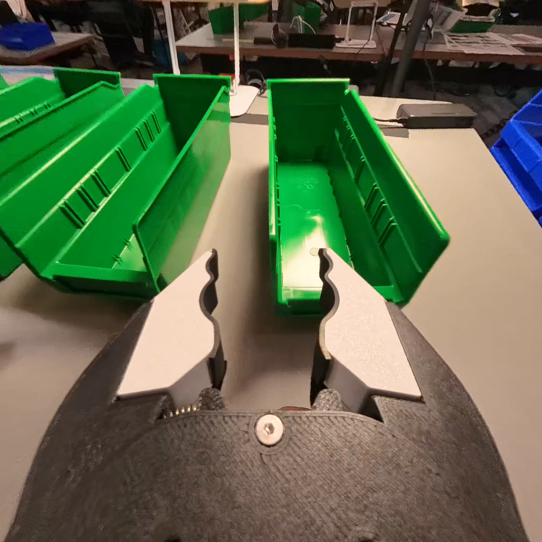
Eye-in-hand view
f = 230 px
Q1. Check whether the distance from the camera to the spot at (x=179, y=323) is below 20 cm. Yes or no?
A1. Yes

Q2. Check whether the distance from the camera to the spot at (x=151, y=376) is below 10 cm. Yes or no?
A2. Yes

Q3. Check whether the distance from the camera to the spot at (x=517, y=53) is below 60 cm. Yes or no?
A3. No

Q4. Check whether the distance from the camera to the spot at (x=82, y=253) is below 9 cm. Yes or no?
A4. No

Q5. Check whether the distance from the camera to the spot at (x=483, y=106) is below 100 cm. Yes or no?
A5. No

